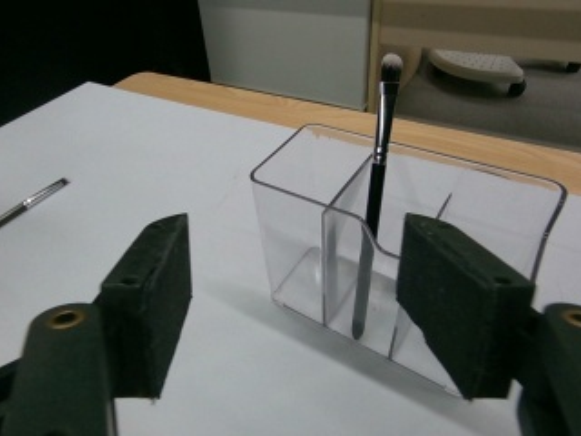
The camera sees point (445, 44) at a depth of 50.8 inches.
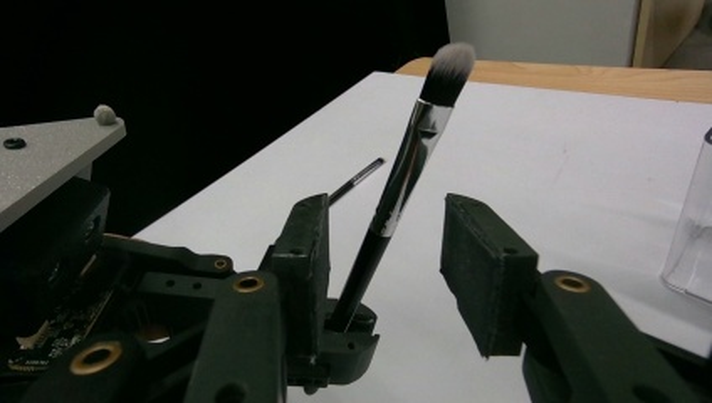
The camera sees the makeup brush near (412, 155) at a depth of 3.6 inches.
